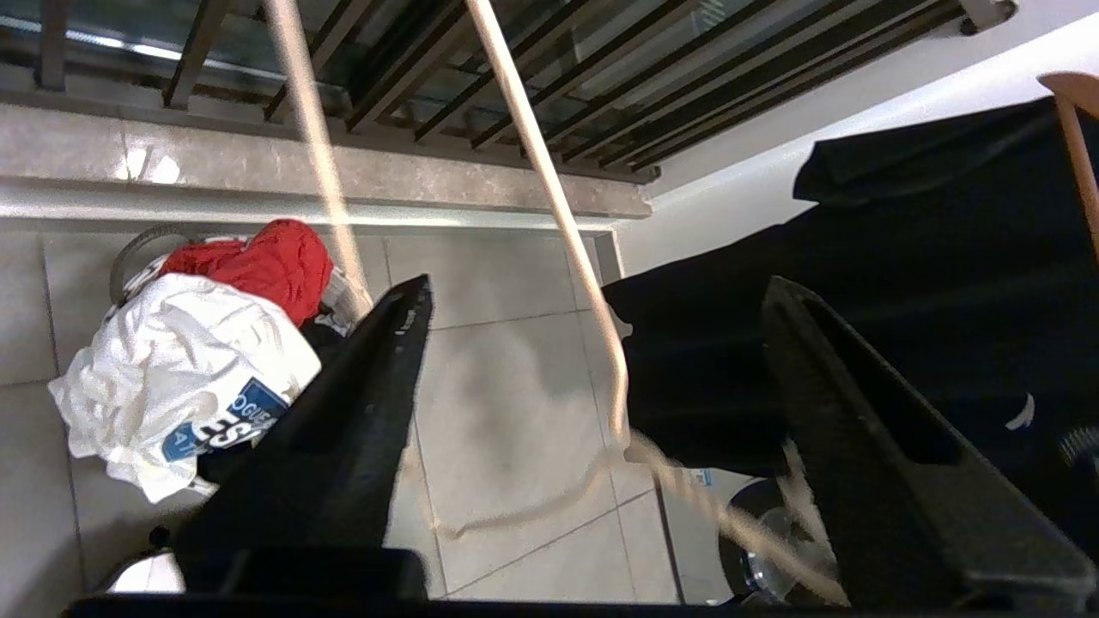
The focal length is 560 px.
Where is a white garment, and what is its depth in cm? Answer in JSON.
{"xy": [196, 366], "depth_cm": 65.1}
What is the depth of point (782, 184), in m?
1.327
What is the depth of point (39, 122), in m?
0.715
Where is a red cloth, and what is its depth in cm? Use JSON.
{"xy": [276, 267], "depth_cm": 78.8}
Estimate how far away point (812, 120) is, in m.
1.213
